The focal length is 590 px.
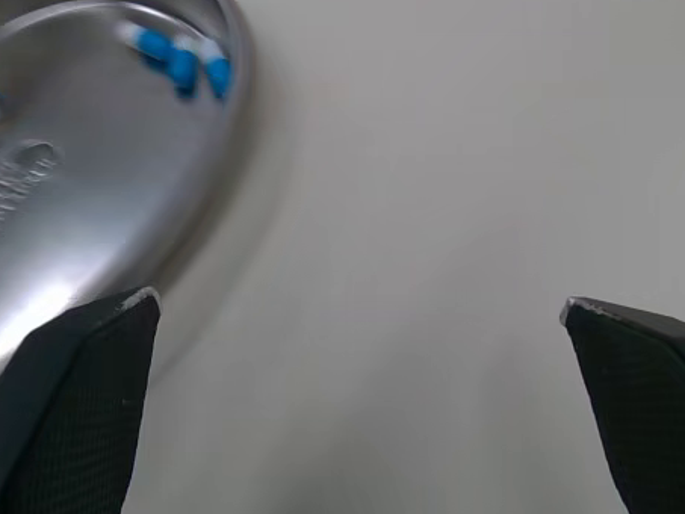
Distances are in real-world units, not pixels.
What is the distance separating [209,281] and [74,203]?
0.158ft

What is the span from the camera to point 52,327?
73 millimetres

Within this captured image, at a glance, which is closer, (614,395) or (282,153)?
(614,395)

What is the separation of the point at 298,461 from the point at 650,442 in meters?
0.07

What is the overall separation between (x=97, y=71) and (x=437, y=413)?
0.15 meters

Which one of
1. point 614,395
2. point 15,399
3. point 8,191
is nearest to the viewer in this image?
point 15,399

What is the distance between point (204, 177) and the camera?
0.470ft

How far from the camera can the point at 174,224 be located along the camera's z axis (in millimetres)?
136

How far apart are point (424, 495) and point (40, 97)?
0.16 m

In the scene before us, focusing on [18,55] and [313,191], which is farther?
[18,55]

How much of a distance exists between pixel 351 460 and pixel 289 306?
0.04m

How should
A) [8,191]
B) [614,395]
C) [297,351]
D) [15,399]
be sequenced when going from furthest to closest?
1. [8,191]
2. [297,351]
3. [614,395]
4. [15,399]

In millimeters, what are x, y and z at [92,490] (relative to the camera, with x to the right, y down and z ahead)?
(-30, 28, 68)

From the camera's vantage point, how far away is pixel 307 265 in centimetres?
15.3

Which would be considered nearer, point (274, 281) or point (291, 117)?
point (274, 281)

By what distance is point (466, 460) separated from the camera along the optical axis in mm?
121

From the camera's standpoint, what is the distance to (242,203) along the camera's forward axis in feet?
0.53

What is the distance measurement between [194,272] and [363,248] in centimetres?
4.4

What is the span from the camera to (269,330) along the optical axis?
14.3 cm

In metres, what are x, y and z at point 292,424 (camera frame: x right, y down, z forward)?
(-0.011, 0.037, 0.130)

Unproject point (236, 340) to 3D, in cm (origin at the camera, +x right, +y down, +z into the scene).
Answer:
(-2.6, 2.0, 14.1)

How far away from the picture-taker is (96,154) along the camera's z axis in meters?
0.17

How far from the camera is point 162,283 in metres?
0.15
